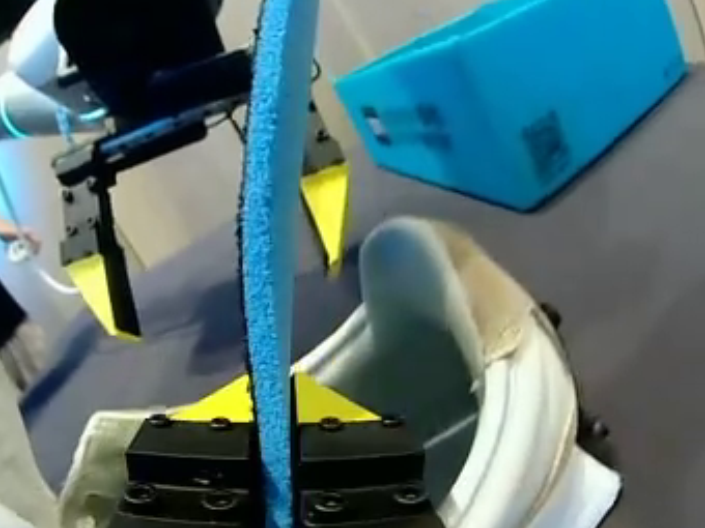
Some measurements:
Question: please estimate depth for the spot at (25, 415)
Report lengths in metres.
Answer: approximately 0.434 metres

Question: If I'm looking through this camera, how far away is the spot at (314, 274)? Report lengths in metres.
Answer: approximately 0.423 metres

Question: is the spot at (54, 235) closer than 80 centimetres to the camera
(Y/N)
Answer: N

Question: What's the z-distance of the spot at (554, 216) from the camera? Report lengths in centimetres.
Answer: approximately 29.9 centimetres

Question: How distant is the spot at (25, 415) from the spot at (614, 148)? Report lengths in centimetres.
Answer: approximately 72.7 centimetres

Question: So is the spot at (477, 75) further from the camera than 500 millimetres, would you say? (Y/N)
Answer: N

